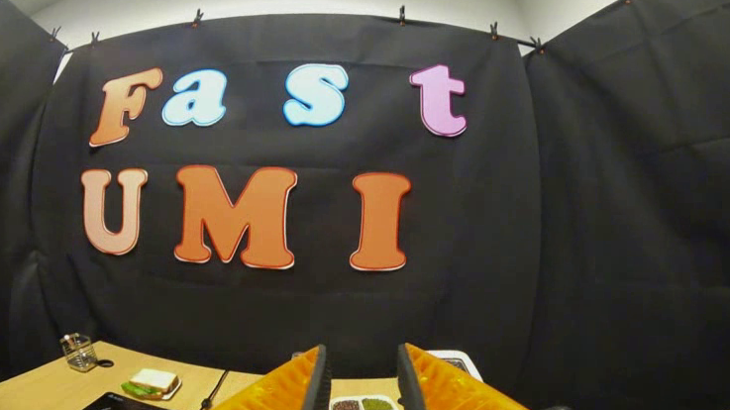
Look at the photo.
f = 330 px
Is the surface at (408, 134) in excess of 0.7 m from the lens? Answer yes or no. yes
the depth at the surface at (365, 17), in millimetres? around 981 mm
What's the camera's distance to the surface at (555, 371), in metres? around 0.701 m
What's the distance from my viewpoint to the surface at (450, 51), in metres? around 0.988 m
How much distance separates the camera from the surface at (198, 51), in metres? around 0.886 m
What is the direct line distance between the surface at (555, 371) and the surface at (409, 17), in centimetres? around 148.9 cm
